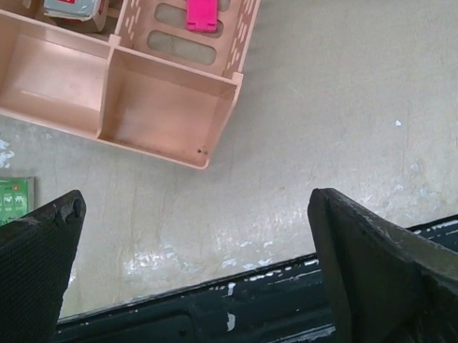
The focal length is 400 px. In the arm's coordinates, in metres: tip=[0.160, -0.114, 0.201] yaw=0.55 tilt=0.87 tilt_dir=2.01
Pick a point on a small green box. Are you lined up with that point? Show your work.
Small green box: at (6, 192)
Going straight down, the gripper lands at: (185, 166)
Gap right in the image ≈ -0.135 m
Gap up in the image ≈ -0.018 m
Image right, in the arm's axes = (cos(yaw), sin(yaw)) = (cos(0.55), sin(0.55)) = (0.853, 0.523)
Image up, in the arm's axes = (-sin(yaw), cos(yaw)) = (-0.523, 0.853)
Move = gap right × image right + gap up × image up = -0.135 × (0.853, 0.523) + (-0.018) × (-0.523, 0.853) = (-0.106, -0.086) m
New position = tip + move = (0.160, -0.114) + (-0.106, -0.086) = (0.054, -0.200) m
Length of the move = √((-0.106)² + (-0.086)²) = 0.136 m
Lined up (within 0.02 m)? 0.136 ≥ 0.02, so no
